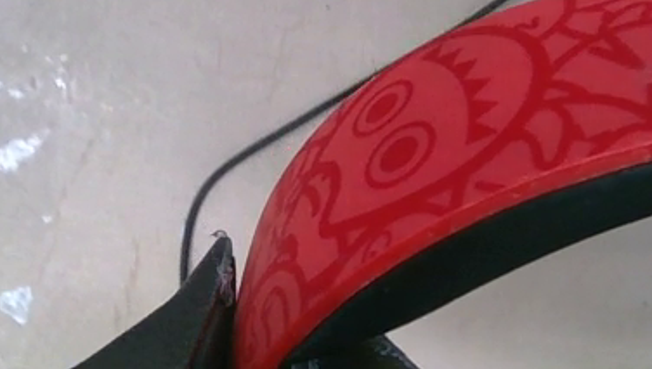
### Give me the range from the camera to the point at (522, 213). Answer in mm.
75 mm

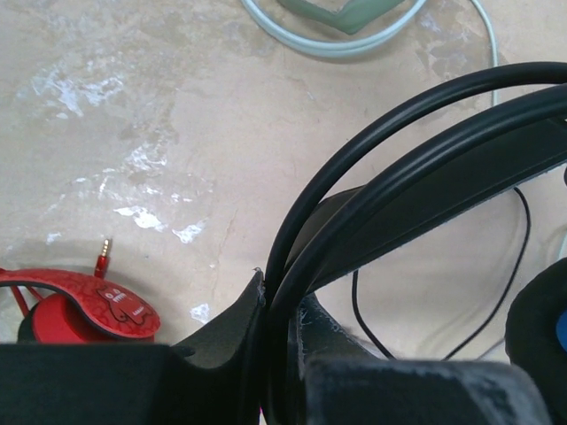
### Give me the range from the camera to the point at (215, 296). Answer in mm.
334 mm

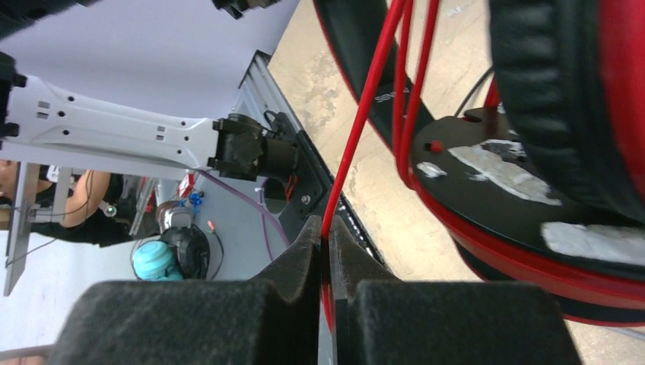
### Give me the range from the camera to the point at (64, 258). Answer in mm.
2260 mm

